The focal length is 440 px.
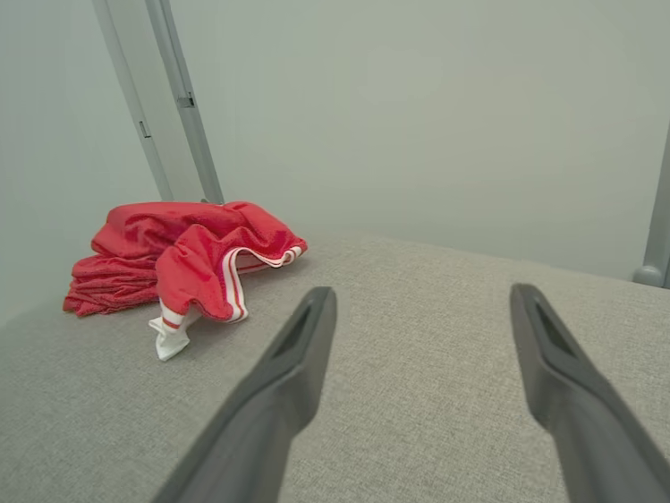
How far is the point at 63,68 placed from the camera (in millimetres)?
779

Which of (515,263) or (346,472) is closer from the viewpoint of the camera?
(346,472)

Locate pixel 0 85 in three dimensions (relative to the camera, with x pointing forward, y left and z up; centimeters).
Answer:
(71.3, 48.9, 24.4)

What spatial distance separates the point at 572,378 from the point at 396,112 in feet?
2.18

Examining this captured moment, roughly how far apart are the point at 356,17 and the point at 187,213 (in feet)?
1.41

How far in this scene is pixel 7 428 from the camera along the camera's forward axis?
0.32m

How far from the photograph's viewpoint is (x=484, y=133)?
622 mm

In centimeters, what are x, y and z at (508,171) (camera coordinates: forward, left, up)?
(62.4, -25.8, 12.0)

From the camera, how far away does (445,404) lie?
0.26 metres

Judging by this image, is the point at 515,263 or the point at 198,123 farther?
the point at 198,123

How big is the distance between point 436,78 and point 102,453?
587 millimetres

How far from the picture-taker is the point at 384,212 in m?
0.79

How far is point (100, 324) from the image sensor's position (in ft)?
1.37

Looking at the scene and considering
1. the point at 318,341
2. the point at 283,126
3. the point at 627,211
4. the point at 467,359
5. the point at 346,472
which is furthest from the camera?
the point at 283,126

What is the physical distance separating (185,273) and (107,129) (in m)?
0.61

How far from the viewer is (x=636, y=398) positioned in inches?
9.06

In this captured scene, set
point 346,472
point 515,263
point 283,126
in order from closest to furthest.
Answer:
point 346,472, point 515,263, point 283,126

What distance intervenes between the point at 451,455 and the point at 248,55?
77.1 cm

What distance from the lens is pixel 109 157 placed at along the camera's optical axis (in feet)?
2.81

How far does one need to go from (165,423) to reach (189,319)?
0.09 meters

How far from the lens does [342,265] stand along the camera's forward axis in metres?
0.44

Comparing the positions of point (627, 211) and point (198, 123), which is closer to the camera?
point (627, 211)

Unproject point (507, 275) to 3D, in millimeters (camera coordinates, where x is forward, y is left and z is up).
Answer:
(385, -159, -22)
